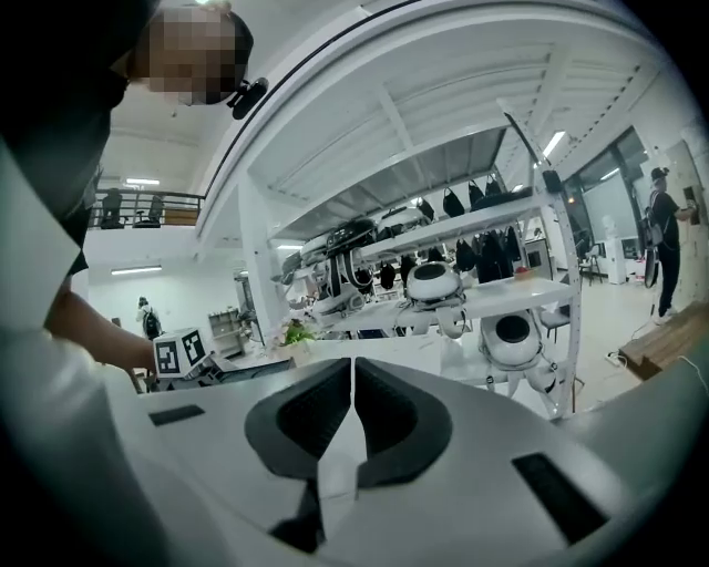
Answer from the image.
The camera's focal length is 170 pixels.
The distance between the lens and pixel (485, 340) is 776 millimetres.
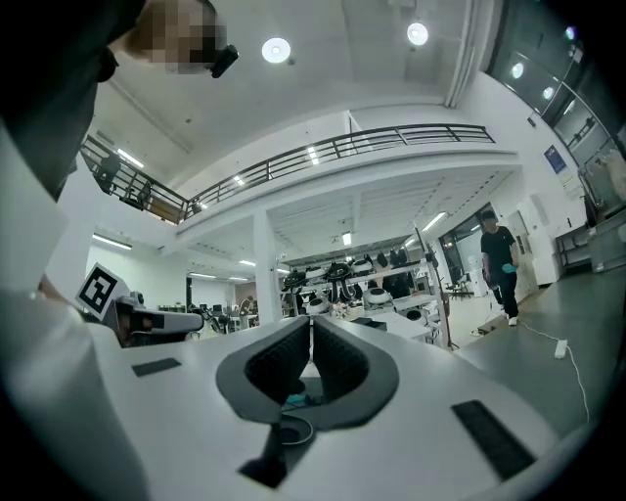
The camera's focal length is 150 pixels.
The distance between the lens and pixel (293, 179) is 2005 millimetres.
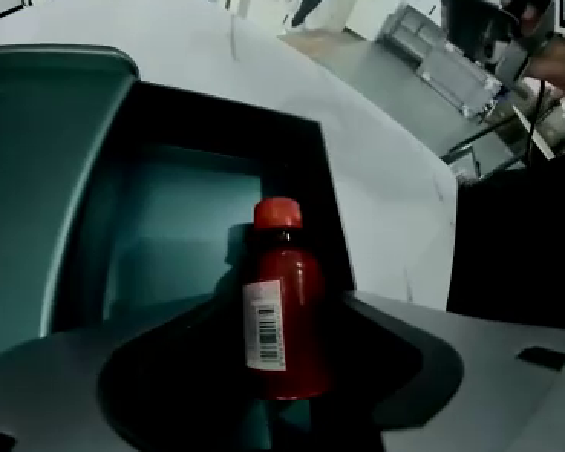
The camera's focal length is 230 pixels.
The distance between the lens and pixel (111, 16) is 194 millimetres.
